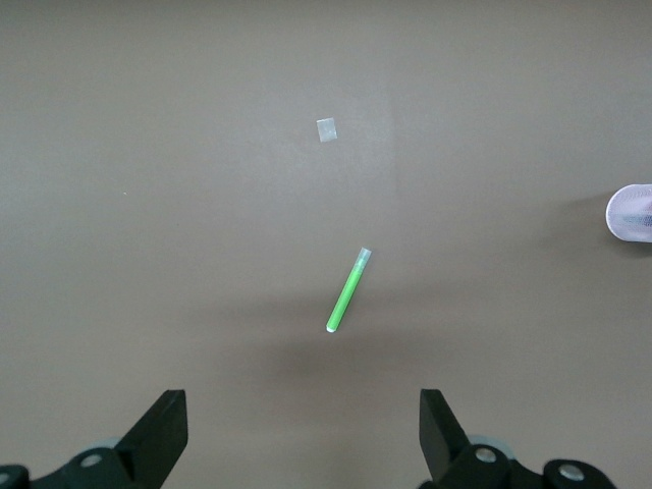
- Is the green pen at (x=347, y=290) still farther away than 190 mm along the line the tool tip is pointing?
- Yes.
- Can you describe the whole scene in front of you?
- I'm looking at a plain greyish-beige surface with a green pen-like object near the middle and a small pale patch above it. A white mesh cup-like object is partly in view at the right edge. My two black gripper fingers show at the bottom corners.
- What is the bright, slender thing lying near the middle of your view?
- It looks like a green pen or marker with a pale tip at its upper end.
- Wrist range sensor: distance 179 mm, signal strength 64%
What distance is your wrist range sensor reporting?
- 179 mm
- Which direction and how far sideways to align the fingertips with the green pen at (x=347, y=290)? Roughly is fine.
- Right: 37 mm.
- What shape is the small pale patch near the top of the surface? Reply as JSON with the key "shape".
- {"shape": "square"}
